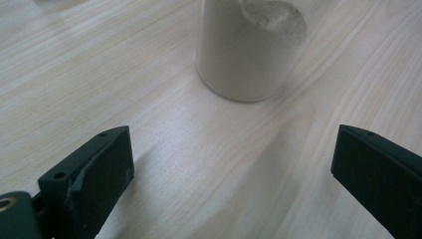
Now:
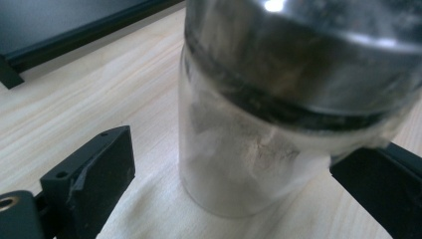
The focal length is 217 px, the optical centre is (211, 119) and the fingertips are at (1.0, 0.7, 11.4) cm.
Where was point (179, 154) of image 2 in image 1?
[196, 55]
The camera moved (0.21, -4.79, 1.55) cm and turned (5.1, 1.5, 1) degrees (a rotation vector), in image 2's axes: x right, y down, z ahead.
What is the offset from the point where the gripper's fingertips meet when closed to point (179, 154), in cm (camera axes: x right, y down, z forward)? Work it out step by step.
Same point in image 1: (196, 55)
Lens distortion: small
With the camera's turn undone = (196, 55) rotated by (-5.1, -1.5, -1) degrees = (190, 76)
Shift in y = 76 - 154 = -78 px
Pixels from centre = 76 - 119 = -43 px
Depth = (focal length * move down - pixels from centre * move ahead) / shift = (217 * (-4.79) - (-43) * 1.55) / (-78) = (-1039.43 - (-66.65)) / (-78) = -972.78 / (-78) = 12.5 cm
Right of the camera = (x - centre x) * depth / focal length = (179 - 211) * 12.5 / 217 = -1.8 cm
Down from the camera = (y - centre y) * depth / focal length = (154 - 119) * 12.5 / 217 = 2.0 cm
From the fingertips = (right, down, depth) - fingertips = (-1.8, 2.0, 12.5) - (1.0, 0.7, 11.4) = (-2.8, 1.3, 1.1) cm
Between the fingers? maybe
